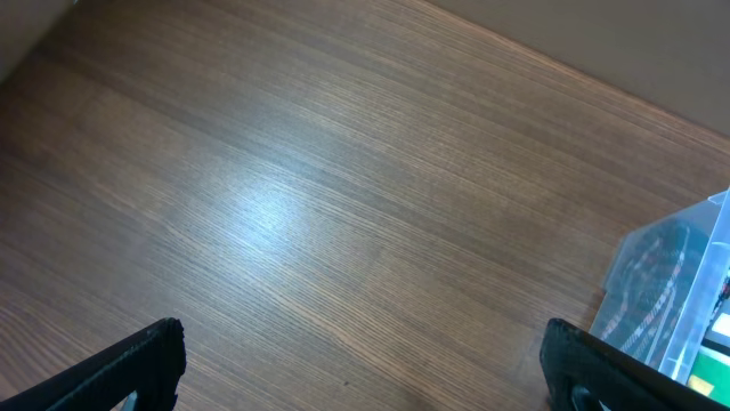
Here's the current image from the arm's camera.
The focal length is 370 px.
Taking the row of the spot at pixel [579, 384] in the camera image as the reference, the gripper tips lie above it.
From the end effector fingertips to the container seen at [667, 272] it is 28.2 centimetres.
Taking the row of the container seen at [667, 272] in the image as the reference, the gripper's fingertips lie below it.
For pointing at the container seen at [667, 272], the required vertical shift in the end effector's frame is down.
